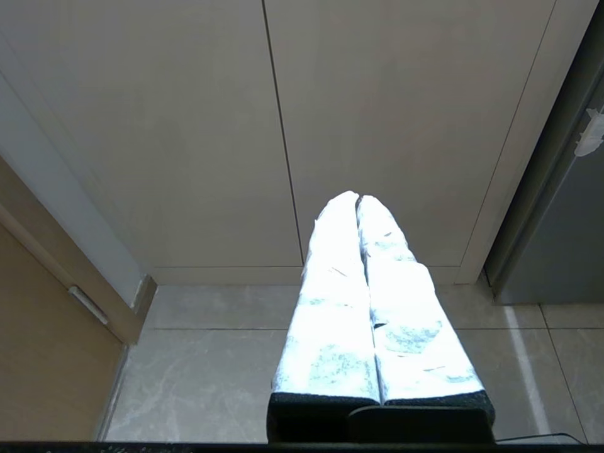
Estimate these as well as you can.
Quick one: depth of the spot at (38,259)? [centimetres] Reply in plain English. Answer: The spot at (38,259) sits about 88 cm away.
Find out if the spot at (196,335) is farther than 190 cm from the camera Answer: No
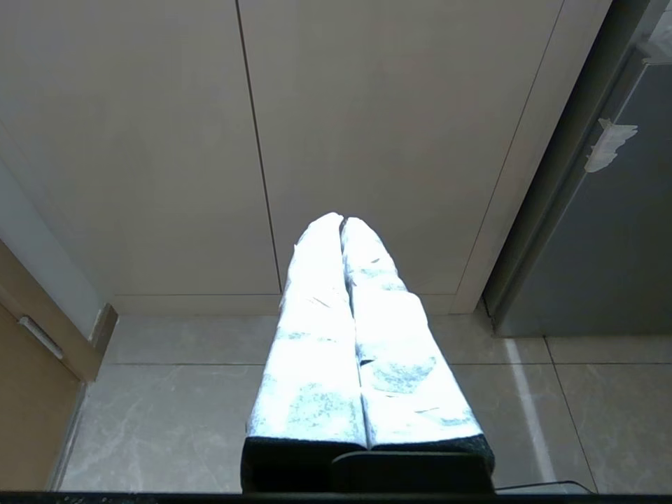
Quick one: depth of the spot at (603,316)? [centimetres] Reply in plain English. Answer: The spot at (603,316) sits about 117 cm away.
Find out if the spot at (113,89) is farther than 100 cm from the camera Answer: No
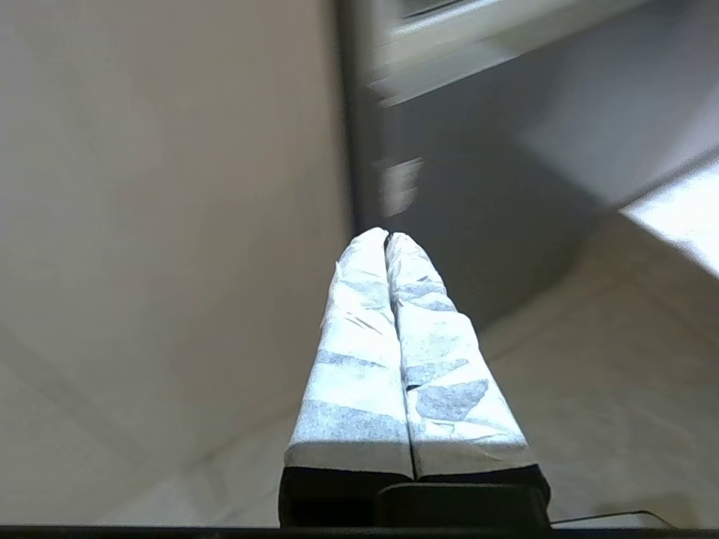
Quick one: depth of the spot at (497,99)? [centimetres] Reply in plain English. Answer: The spot at (497,99) sits about 74 cm away.
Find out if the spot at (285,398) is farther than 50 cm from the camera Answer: Yes
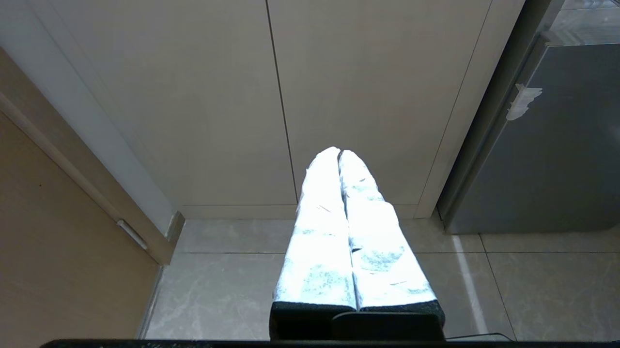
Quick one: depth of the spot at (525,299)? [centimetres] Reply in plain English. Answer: The spot at (525,299) sits about 106 cm away.
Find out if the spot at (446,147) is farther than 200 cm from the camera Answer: No
